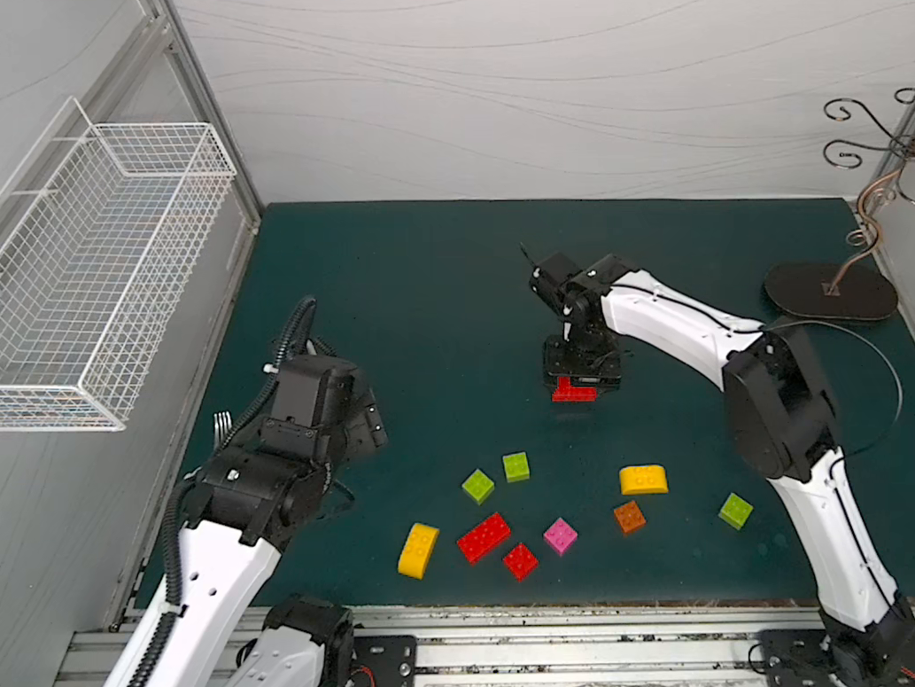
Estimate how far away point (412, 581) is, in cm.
83.2
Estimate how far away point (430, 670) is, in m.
0.763
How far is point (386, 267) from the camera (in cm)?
113.7
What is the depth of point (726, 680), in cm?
74.3
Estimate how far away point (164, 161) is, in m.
0.814
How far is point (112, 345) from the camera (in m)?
0.597
